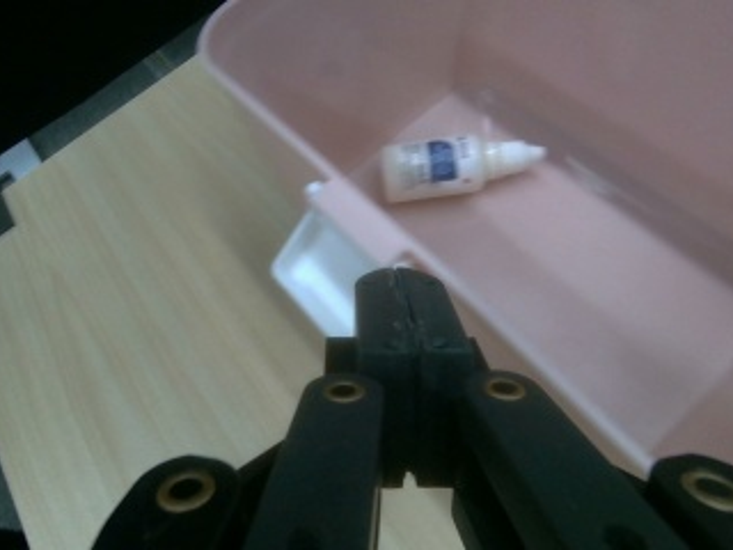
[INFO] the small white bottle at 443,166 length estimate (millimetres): 84
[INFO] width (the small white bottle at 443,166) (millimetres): 29
